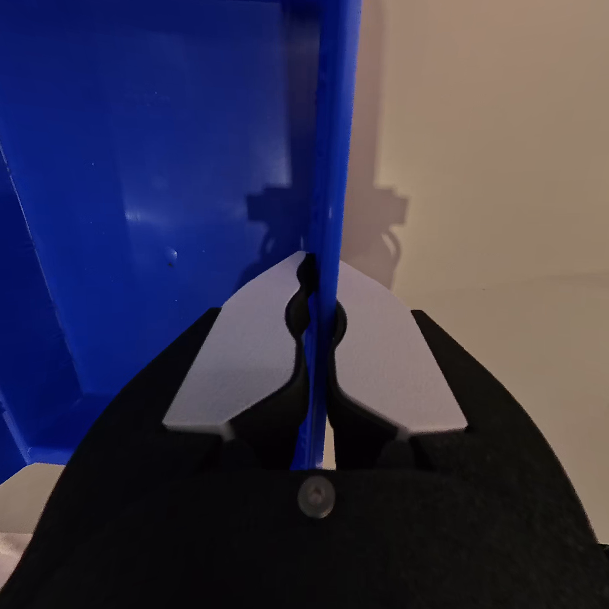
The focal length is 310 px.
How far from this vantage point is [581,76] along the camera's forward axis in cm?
13.8

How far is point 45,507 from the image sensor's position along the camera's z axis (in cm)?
5.5

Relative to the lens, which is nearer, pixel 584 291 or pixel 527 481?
pixel 527 481

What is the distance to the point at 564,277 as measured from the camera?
0.185 m

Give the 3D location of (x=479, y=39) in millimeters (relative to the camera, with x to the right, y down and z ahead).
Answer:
(85, -129, 135)

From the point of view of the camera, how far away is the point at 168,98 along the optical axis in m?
0.159

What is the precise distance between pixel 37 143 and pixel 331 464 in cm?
31.4

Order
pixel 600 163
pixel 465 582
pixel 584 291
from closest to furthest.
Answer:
pixel 465 582 → pixel 600 163 → pixel 584 291

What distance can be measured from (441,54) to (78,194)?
21.8 centimetres

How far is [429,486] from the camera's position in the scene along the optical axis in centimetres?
5.2

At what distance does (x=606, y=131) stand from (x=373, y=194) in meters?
0.124

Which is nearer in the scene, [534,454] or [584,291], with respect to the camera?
[534,454]

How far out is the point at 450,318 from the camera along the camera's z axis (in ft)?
0.677

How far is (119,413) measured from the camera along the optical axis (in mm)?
68

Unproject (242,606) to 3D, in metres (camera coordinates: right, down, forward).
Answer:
(-0.008, 0.037, 0.042)

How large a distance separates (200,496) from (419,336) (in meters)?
0.063

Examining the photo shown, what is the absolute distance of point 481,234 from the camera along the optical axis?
0.584 feet

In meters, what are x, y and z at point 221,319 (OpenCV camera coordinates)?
(-0.024, 0.004, 0.092)

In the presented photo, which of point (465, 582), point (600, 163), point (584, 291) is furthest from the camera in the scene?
point (584, 291)

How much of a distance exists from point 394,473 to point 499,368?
212 mm

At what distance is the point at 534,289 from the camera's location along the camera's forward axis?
19.1 centimetres

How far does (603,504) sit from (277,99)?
0.443 metres

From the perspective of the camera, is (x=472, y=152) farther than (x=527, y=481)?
Yes
